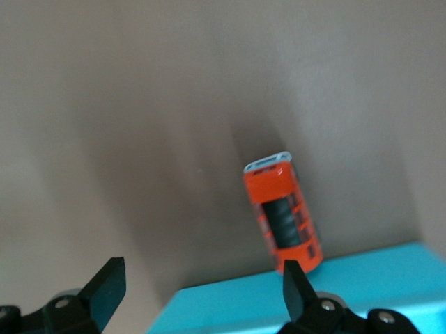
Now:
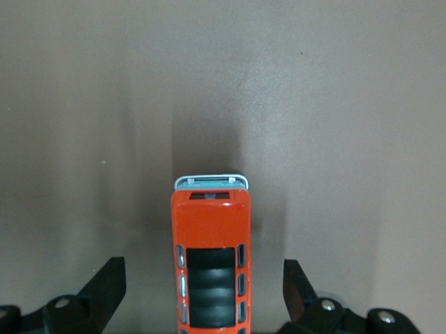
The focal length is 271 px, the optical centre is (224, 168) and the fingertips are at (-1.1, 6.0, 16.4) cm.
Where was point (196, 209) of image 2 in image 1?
[258, 180]
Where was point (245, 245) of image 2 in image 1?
[294, 192]
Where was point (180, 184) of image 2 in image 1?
[247, 169]
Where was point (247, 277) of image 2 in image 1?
[303, 211]
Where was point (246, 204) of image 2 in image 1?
[289, 167]
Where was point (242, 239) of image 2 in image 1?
[291, 190]
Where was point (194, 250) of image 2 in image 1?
[265, 204]
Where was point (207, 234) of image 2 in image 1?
[269, 193]
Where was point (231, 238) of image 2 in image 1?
[284, 191]
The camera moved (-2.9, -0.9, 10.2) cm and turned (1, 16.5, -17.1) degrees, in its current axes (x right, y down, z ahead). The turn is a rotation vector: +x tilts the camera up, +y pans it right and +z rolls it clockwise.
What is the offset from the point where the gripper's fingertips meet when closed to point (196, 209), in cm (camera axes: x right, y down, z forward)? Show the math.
In image 1: (258, 180)
Lens distortion: small
Corrected for the turn = (258, 180) rotated by (-1, -16.5, 17.1) degrees = (175, 183)
Parallax in y = 183 - 209 = -26 px
Pixels from centre = 183 - 168 = 15 px
Depth = (focal length * move down - pixels from centre * move ahead) / parallax = (271 * (-0.9) - 15 * 10.2) / (-26) = (-243.9 - 153) / (-26) = -396.9 / (-26) = 15.3 cm
Right of the camera = (x - centre x) * depth / focal length = (196 - 224) * 15.3 / 271 = -1.6 cm
Down from the camera = (y - centre y) * depth / focal length = (209 - 168) * 15.3 / 271 = 2.3 cm
Offset = (right, down, depth) - fingertips = (-1.6, 2.3, 15.3) - (-1.1, 6.0, 16.4) = (-0.5, -3.7, -1.1) cm
Between the fingers? no
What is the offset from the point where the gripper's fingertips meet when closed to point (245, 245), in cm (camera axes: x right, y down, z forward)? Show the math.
In image 1: (294, 192)
Lens distortion: small
Corrected for the turn = (294, 192) rotated by (-1, -16.5, 17.1) degrees = (205, 204)
Parallax in y = 204 - 245 = -41 px
Pixels from centre = 204 - 168 = 36 px
Depth = (focal length * move down - pixels from centre * move ahead) / parallax = (271 * (-0.9) - 36 * 10.2) / (-41) = (-243.9 - 367.2) / (-41) = -611.1 / (-41) = 14.9 cm
Right of the camera = (x - centre x) * depth / focal length = (245 - 224) * 14.9 / 271 = 1.2 cm
Down from the camera = (y - centre y) * depth / focal length = (245 - 168) * 14.9 / 271 = 4.2 cm
Offset = (right, down, depth) - fingertips = (1.2, 4.2, 14.9) - (-1.1, 6.0, 16.4) = (2.3, -1.8, -1.5) cm
Between the fingers? no
